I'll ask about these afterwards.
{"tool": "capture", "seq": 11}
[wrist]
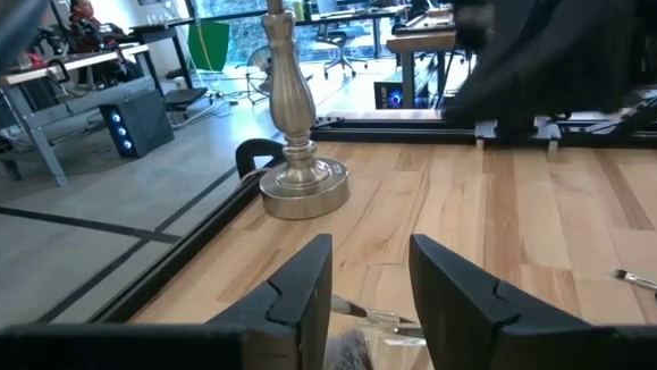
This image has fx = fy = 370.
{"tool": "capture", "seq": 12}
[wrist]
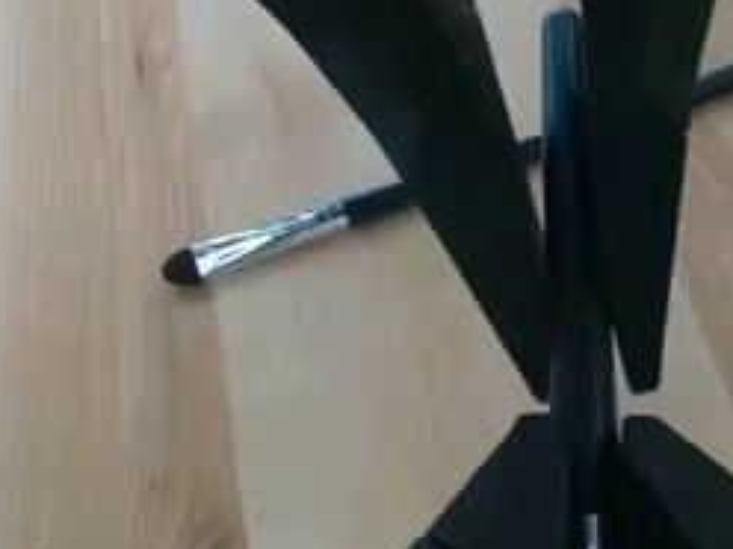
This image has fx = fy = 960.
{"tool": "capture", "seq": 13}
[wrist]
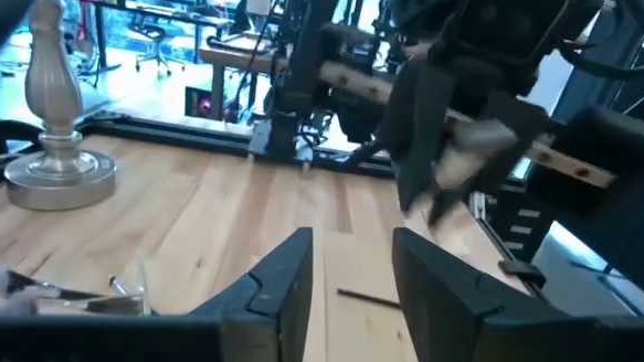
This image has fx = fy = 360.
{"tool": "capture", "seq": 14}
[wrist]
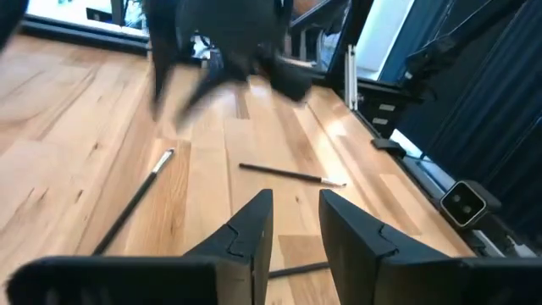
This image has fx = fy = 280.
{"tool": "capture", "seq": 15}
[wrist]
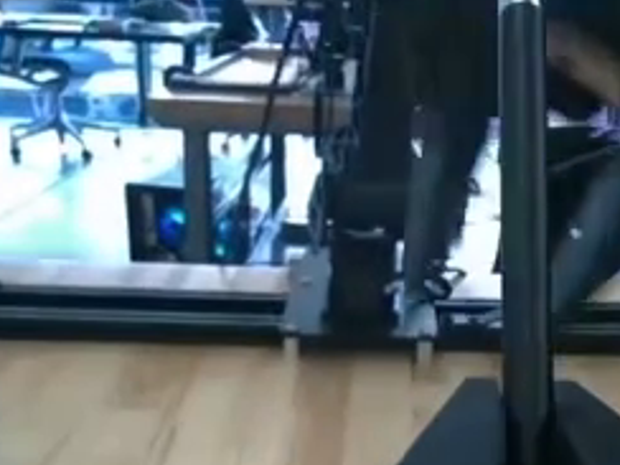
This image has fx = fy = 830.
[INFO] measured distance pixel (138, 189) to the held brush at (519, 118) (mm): 2369
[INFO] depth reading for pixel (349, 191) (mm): 624
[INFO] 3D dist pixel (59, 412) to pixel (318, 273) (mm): 259
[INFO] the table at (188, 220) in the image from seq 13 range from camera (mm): 479
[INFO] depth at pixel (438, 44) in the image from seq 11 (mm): 1679
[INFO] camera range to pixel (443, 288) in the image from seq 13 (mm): 71
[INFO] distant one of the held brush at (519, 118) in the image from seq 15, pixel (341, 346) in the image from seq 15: pixel (341, 346) in the image from seq 15
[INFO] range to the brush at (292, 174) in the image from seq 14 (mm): 346
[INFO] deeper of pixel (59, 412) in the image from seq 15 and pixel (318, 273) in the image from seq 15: pixel (318, 273) in the image from seq 15
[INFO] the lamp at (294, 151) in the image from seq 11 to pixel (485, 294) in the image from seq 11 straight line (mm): 429
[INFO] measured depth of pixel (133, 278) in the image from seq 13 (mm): 370
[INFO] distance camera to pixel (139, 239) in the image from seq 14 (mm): 225
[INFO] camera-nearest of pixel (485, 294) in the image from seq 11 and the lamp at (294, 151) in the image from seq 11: pixel (485, 294) in the image from seq 11
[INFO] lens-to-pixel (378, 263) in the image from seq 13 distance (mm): 465
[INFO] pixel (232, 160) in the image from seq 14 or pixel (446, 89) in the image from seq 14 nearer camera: pixel (232, 160) in the image from seq 14
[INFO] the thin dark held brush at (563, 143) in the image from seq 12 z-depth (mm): 117
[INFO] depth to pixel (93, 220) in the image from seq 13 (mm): 444
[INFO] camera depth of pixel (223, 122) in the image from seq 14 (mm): 412
